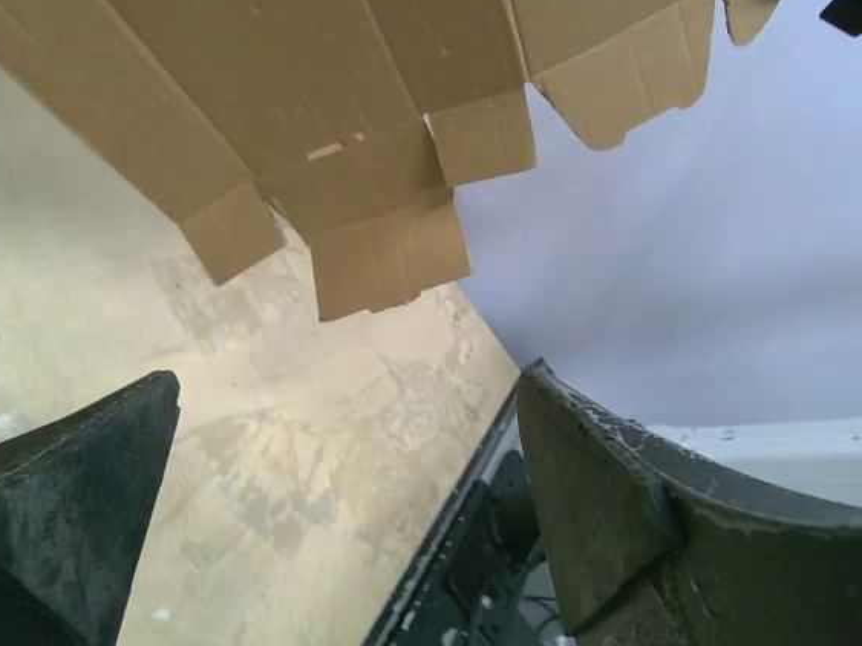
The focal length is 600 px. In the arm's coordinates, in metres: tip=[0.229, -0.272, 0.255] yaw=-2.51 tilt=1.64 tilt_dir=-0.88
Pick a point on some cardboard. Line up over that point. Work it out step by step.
Cardboard: pixel (244, 57)
Where the gripper would land: (18, 631)
Offset right in the image ≈ -0.051 m, after correcting for the viewing angle (in raw pixels, the point is right of the landing spot)
Offset up in the image ≈ 0.135 m
Image right, in the arm's axes = (cos(yaw), sin(yaw)) = (cos(-2.51), sin(-2.51)) = (-0.807, -0.590)
Image up, in the arm's axes = (-sin(yaw), cos(yaw)) = (0.590, -0.807)
Move = offset right * image right + offset up * image up = -0.051 * (-0.807, -0.590) + 0.135 * (0.590, -0.807) = (0.121, -0.079) m
Goal = tip + move = (0.229, -0.272) + (0.121, -0.079) = (0.350, -0.351) m
Length of the move = sqrt(0.121^2 + (-0.079)^2) = 0.145 m
Lined up already (within 0.02 m)? 0.145 >= 0.02, so no
